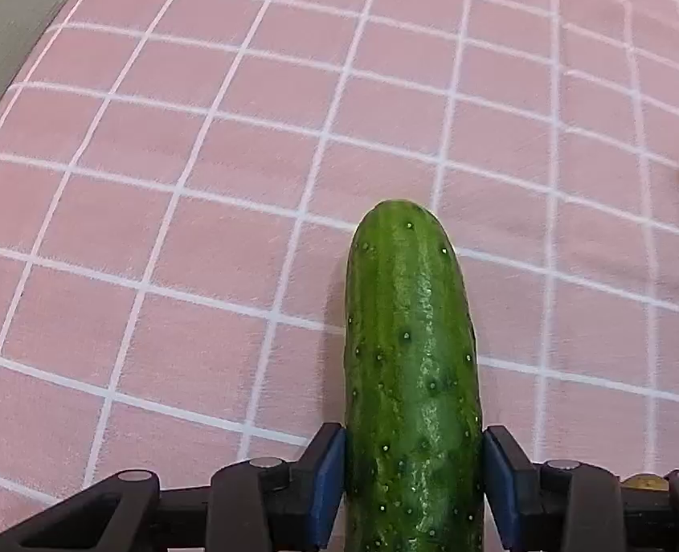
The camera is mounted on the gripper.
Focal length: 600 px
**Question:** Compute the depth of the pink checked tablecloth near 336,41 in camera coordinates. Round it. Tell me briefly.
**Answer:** Roughly 26 cm from the viewpoint.

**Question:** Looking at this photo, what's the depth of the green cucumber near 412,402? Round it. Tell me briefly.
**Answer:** I'd say 14 cm.

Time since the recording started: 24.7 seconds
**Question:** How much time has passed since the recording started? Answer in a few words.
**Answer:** 24.7 seconds

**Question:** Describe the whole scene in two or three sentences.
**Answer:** A single cucumber with a bumpy skin points away from the camera, between the two jaws of a gripper. Beneath it is a patterned cloth that fills most of the view. A small patch of grey shows in the top left corner.

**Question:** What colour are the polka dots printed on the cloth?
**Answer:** No polka dots; it has white grid lines.

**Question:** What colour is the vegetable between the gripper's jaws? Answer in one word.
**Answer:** Green

